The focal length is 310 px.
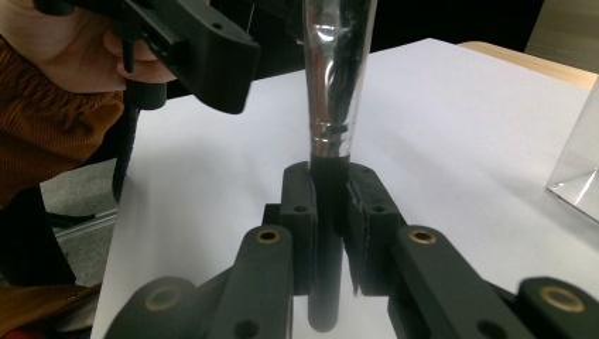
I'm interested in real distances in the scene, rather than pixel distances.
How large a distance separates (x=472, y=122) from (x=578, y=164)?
121 millimetres

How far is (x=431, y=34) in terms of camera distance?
3.117ft

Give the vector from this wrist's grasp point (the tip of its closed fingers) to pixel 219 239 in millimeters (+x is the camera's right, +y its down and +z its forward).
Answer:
(-69, 47, 121)

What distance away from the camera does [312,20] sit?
0.212 ft

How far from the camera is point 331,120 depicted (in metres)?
0.073

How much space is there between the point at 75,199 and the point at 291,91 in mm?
1393

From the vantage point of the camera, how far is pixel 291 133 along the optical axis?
0.342m

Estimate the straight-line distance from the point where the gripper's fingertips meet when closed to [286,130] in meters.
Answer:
0.243

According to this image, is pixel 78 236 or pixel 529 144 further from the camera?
pixel 78 236

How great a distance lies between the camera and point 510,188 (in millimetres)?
236

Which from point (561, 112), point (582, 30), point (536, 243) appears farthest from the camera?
point (582, 30)

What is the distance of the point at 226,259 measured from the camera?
21.8 cm

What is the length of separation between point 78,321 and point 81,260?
988 millimetres

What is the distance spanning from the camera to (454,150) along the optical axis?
28.3 centimetres

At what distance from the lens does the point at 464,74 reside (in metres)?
0.405

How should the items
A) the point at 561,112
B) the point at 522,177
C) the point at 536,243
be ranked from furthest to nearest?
the point at 561,112 > the point at 522,177 > the point at 536,243

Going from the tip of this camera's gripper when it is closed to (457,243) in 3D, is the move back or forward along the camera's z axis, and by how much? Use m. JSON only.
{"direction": "forward", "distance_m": 0.091}

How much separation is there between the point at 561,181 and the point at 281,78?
36.8 centimetres

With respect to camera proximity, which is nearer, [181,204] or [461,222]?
[461,222]

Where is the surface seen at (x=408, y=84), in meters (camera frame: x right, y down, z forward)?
(0.145, -0.112, 0.404)

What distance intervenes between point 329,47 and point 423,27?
3.331ft

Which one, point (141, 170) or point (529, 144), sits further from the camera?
point (141, 170)

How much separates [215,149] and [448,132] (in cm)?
24.4

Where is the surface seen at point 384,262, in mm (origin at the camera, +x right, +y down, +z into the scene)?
(21, 23, 75)

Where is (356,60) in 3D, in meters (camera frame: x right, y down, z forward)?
(0.013, -0.024, 0.067)

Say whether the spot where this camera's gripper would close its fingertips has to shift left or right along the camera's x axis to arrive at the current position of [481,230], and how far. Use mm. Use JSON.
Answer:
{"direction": "right", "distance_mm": 116}

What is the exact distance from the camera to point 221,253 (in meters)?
0.223
